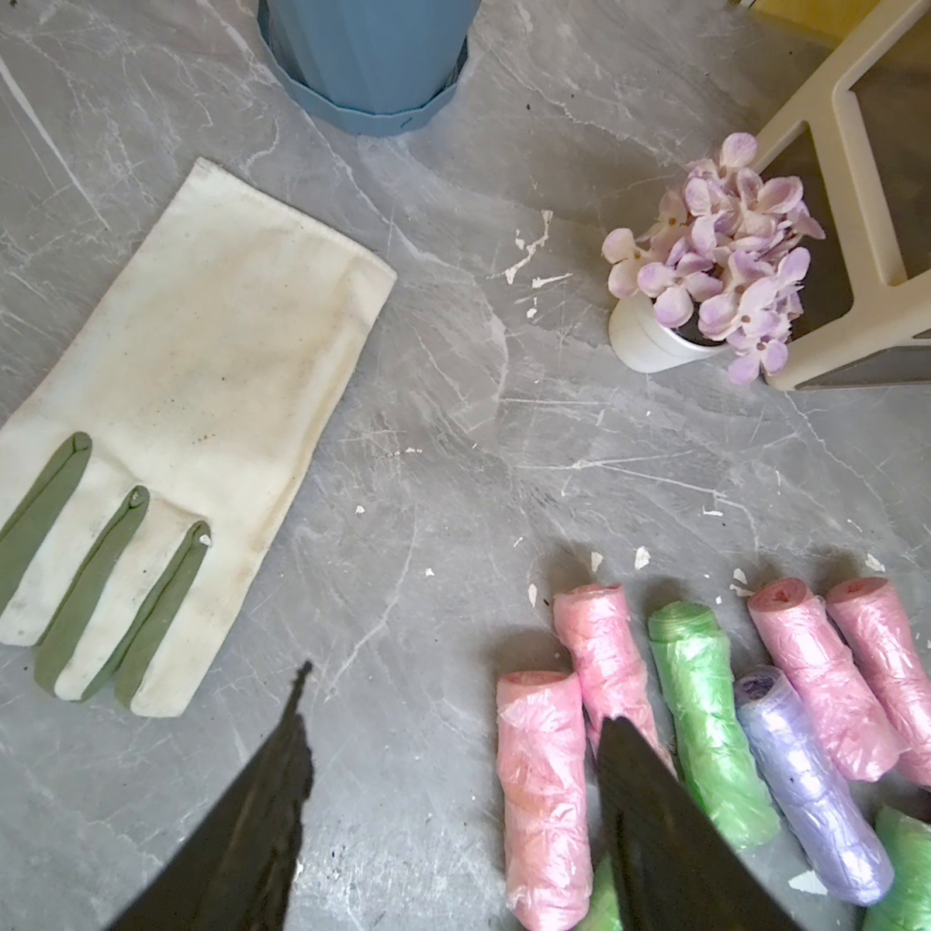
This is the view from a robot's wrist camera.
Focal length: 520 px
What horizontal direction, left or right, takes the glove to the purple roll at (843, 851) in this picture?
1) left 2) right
2)
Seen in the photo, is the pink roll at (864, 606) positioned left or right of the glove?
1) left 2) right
2)
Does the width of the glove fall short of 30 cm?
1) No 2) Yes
2)
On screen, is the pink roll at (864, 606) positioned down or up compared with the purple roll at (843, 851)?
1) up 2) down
1)
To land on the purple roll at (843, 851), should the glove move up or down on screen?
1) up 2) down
2)
